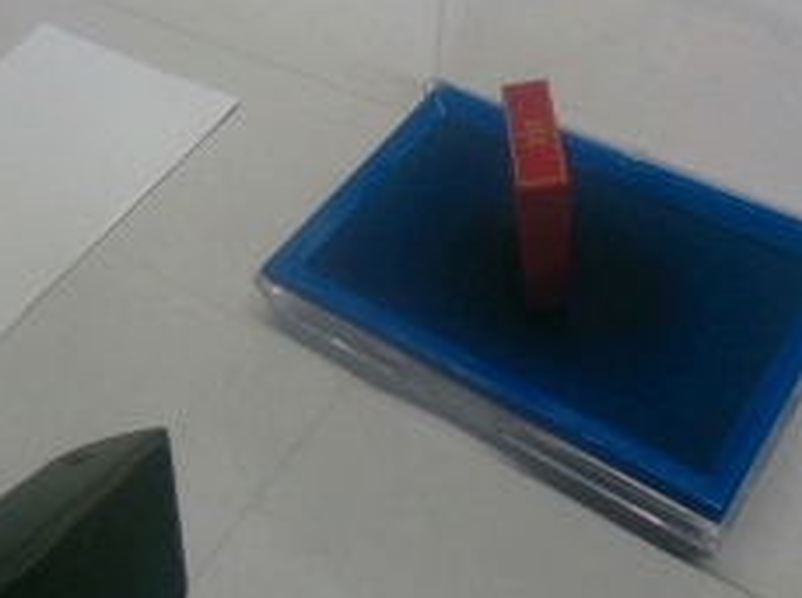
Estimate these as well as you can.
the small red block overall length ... 5.1 cm
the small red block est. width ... 1.1 cm
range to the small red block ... 15.2 cm
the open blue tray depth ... 17.5 cm
